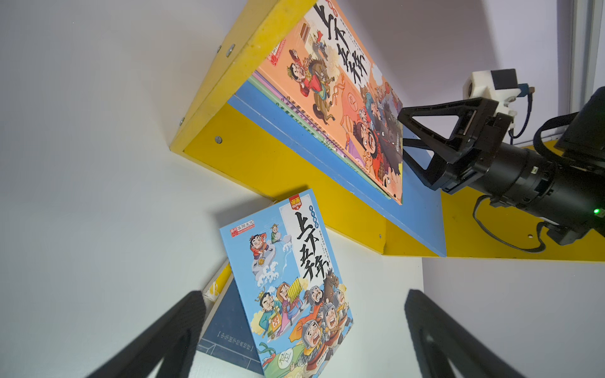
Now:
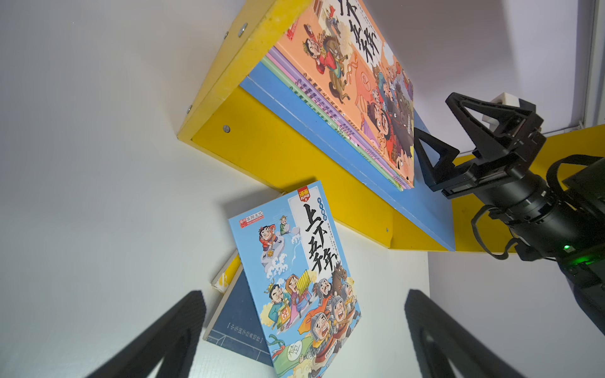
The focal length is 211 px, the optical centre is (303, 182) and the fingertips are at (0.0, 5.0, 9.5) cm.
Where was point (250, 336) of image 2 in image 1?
[241, 345]
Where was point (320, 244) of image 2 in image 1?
[312, 251]
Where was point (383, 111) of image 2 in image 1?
[371, 130]
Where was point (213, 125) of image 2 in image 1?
[205, 137]
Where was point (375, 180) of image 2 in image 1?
[364, 191]
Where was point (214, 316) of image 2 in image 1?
[204, 324]
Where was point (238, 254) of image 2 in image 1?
[229, 263]
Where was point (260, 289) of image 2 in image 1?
[250, 298]
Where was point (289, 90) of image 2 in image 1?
[275, 106]
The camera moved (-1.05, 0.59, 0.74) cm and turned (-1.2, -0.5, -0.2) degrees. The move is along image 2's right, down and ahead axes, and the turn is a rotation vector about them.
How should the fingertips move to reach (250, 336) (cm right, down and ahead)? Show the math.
In image 1: (241, 345)
Lens distortion: small
Corrected for the turn = (241, 345) rotated by (1.2, 0.5, 0.2) degrees = (243, 337)
Shift in x = 243 - 250 = -7 px, too small to triangulate
Estimated depth ≈ 24.2 cm
Right of the camera ≈ -6.1 cm
Down from the camera ≈ 16.6 cm
Offset = (right, down, depth) - fingertips = (-6.1, 16.6, 24.2) - (0.0, 5.0, 9.5) = (-6.1, 11.6, 14.7) cm
Between the fingers? no
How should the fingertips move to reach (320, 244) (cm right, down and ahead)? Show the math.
In image 1: (312, 251)
Lens distortion: small
Corrected for the turn = (312, 251) rotated by (1.2, 0.5, 0.2) degrees = (314, 246)
Shift in x = 314 - 320 = -6 px, too small to triangulate
Estimated depth ≈ 33.7 cm
Right of the camera ≈ 2.7 cm
Down from the camera ≈ 9.3 cm
Offset = (right, down, depth) - fingertips = (2.7, 9.3, 33.7) - (0.0, 5.0, 9.5) = (2.7, 4.3, 24.2) cm
Between the fingers? no
